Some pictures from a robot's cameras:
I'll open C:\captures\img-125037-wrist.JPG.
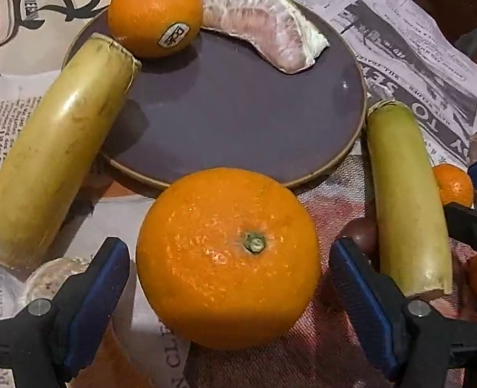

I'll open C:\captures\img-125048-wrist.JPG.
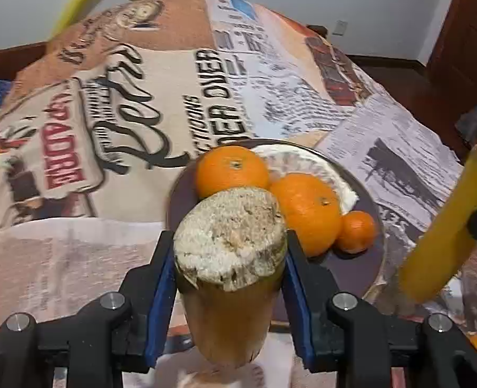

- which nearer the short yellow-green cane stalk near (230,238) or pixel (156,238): the short yellow-green cane stalk near (230,238)
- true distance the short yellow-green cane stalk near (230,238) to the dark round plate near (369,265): 0.20 m
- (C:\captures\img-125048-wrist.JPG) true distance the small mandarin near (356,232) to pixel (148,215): 0.17 m
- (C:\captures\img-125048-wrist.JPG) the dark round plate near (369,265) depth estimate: 0.26 m
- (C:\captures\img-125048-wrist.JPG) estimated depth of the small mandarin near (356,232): 0.25 m
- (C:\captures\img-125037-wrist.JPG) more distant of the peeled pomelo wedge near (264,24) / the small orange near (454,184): the peeled pomelo wedge
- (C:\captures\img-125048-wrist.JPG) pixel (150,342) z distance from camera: 0.07 m
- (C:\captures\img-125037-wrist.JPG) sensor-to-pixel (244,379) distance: 0.11 m
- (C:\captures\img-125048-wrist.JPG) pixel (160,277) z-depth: 0.09 m
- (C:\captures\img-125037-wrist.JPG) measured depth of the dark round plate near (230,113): 0.18 m
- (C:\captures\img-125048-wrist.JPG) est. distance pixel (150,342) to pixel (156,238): 0.19 m
